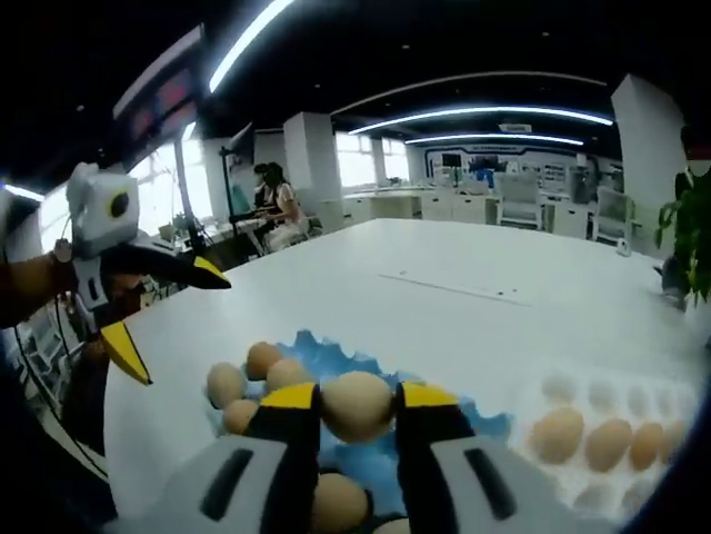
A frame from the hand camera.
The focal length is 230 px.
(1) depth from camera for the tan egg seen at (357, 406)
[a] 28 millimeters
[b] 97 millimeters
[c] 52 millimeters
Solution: [b]
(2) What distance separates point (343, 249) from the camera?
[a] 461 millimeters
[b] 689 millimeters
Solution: [b]
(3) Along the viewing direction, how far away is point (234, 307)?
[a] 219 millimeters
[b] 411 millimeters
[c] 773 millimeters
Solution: [b]
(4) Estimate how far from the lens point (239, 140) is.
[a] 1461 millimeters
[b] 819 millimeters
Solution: [a]
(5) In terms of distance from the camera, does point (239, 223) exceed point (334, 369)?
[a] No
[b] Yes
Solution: [b]
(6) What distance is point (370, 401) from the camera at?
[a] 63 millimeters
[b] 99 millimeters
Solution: [b]
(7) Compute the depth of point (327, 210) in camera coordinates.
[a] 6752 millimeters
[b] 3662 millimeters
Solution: [b]
